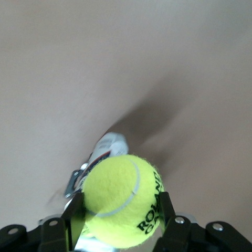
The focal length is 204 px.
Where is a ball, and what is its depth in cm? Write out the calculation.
Pixel: (119, 196)
Edge pixels: (84, 203), (157, 200)
Span in the image = sqrt((157 - 84)^2 + (203 - 200)^2) = 73 px
Actual span ≈ 5.3 cm
Distance = focal length * actual span / span in the image = 204 * 5.3 / 73 = 14.8 cm
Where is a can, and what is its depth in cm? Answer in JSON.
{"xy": [106, 148], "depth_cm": 41.4}
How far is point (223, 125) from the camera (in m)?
0.462
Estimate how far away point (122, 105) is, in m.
0.458
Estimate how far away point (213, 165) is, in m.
0.512
